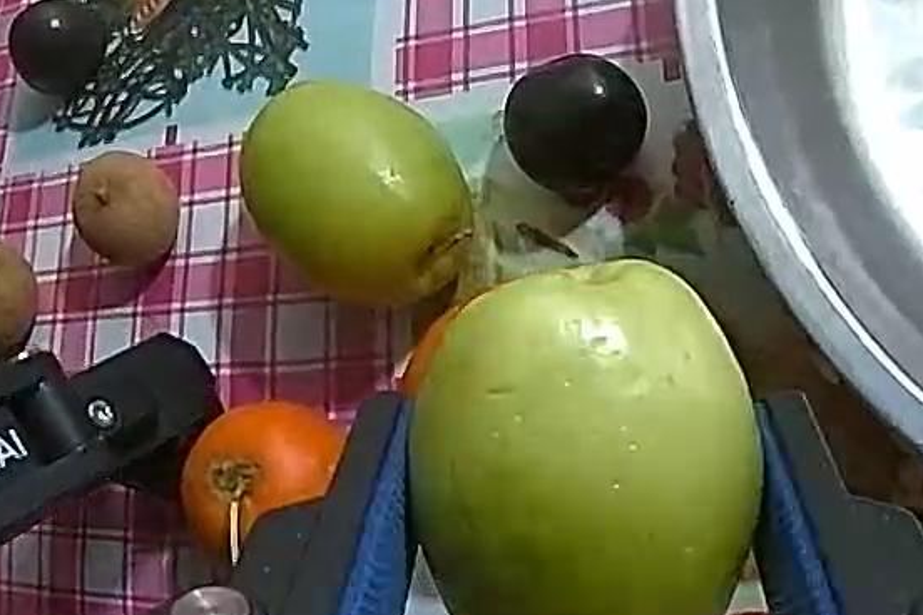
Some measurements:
Q: In a depth image where larger numbers mean farther from the camera, which would have the smaller value, the green apple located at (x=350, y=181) or the large green fruit located at (x=582, y=415)?
A: the large green fruit
Q: When the large green fruit located at (x=582, y=415) is spotted before the green apple during a straight side-to-side glance across the photo, toward which side, right or left, is the glance moving?
A: left
Q: If a gripper meant to grasp the leftmost of the large green fruit located at (x=582, y=415) or the green apple in the image slipped onto the other one, which did it end up grasping?
A: the large green fruit
Q: If a cord tied at the lens exactly reached the large green fruit located at (x=582, y=415), would it be too short for the green apple?
A: yes
